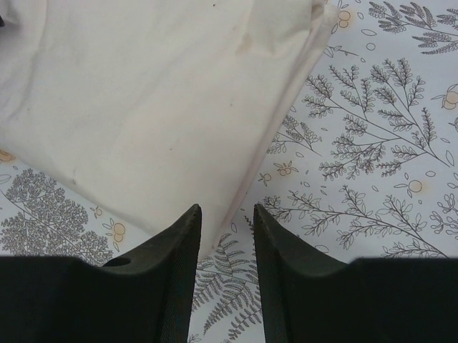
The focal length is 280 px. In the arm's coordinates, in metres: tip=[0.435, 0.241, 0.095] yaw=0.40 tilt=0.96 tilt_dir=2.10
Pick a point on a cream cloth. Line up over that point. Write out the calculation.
Cream cloth: at (150, 103)
Going straight down, the gripper lands at: (245, 205)
Offset right in the image ≈ -0.068 m
Offset up in the image ≈ 0.076 m
Image right, in the arm's axes = (cos(yaw), sin(yaw)) = (cos(0.40), sin(0.40)) = (0.921, 0.389)
Image up, in the arm's axes = (-sin(yaw), cos(yaw)) = (-0.389, 0.921)
Move = offset right × image right + offset up × image up = -0.068 × (0.921, 0.389) + 0.076 × (-0.389, 0.921) = (-0.092, 0.044) m
New position = tip + move = (0.435, 0.241) + (-0.092, 0.044) = (0.343, 0.285) m
Length of the move = √((-0.092)² + 0.044²) = 0.102 m
Lined up already (within 0.02 m)? 0.102 ≥ 0.02, so no
